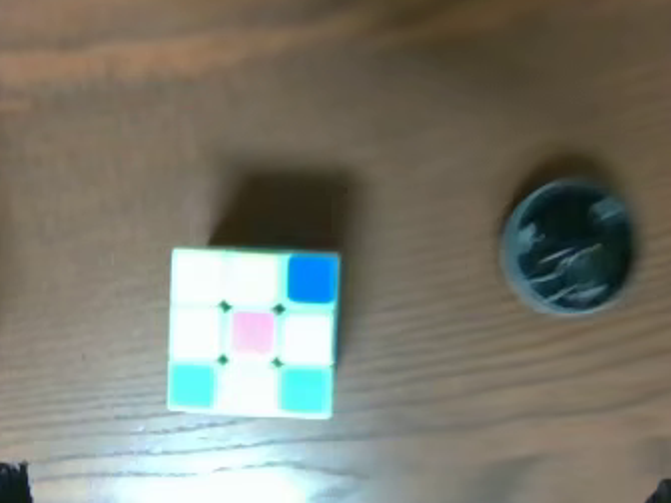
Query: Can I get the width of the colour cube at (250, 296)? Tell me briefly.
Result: Side to side, the width of the colour cube at (250, 296) is about 5.5 centimetres.
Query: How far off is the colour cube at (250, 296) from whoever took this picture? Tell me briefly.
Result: The estimated depth of the colour cube at (250, 296) from the camera is 21.8 centimetres.
